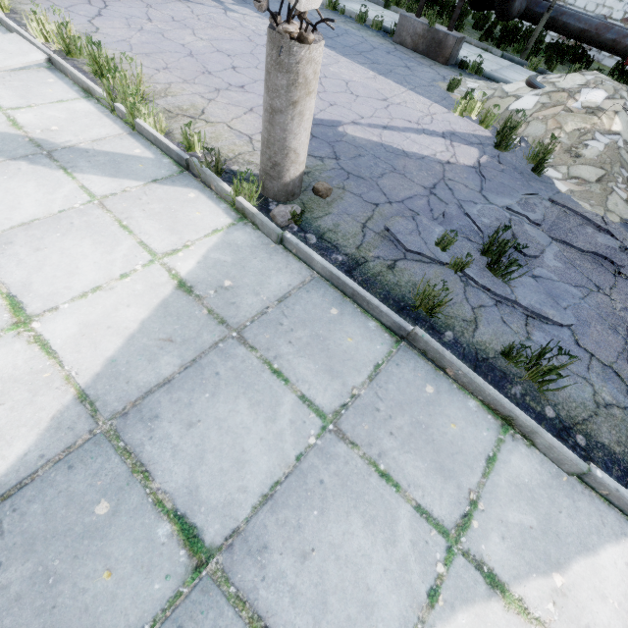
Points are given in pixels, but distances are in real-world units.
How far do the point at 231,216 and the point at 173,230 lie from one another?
1.93ft

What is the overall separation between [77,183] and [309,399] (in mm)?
3131

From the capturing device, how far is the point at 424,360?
2.62m

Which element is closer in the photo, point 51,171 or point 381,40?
point 51,171

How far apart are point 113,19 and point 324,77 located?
408cm

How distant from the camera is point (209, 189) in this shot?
3.43 metres

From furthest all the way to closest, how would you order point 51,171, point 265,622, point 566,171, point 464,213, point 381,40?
point 381,40 → point 566,171 → point 464,213 → point 51,171 → point 265,622

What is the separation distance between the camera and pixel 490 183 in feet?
15.5

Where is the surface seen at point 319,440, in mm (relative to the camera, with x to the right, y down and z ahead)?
(36, 840, 2092)

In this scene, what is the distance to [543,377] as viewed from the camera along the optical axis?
2600 millimetres

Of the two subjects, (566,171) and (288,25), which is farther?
(566,171)

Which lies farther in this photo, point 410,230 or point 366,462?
point 410,230

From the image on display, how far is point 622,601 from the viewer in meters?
1.87

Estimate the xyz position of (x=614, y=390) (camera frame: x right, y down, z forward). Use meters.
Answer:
(2.70, 0.68, 2.82)

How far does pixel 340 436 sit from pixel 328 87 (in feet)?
20.5

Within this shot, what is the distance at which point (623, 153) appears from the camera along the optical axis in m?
5.33

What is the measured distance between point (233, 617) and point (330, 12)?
1331 cm

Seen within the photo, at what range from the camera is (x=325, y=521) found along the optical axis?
1.83 meters

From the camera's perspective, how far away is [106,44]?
5.17 meters

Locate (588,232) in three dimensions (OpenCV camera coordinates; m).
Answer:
(3.78, -1.13, 4.32)

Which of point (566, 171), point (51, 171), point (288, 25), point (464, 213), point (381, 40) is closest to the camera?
point (288, 25)

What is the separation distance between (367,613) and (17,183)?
435 cm

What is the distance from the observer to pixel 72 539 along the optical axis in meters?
1.59
